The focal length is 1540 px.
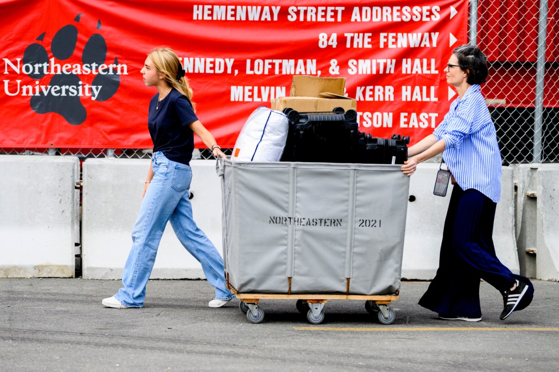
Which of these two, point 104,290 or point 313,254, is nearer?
point 313,254

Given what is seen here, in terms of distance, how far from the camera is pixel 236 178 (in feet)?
32.6

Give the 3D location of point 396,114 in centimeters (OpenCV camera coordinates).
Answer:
(110, -67, 1453)

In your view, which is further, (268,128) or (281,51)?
(281,51)

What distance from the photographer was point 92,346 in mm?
8984

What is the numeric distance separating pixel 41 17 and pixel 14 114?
916 mm

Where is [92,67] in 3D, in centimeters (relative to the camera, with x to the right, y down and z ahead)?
(-172, -108, 1413)

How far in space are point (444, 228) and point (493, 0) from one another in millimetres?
4678

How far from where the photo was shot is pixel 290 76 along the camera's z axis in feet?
47.2

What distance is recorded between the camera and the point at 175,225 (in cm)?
1149

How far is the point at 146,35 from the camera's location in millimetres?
14289

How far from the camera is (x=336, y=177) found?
9969 millimetres

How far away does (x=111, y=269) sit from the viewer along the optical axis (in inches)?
540

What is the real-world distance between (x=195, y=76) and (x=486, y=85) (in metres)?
2.93

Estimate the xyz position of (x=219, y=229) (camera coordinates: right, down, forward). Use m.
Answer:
(-0.54, 0.40, 14.01)

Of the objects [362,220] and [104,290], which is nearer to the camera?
[362,220]

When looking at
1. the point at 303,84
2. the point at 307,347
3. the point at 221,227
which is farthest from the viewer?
the point at 221,227

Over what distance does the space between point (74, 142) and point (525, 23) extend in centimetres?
458

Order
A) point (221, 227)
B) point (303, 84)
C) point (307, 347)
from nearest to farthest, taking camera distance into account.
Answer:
point (307, 347), point (303, 84), point (221, 227)

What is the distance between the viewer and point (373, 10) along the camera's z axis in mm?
14477

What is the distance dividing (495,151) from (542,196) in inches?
149

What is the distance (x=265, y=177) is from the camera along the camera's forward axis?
995 cm

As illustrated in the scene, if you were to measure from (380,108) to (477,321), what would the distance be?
4.04 m
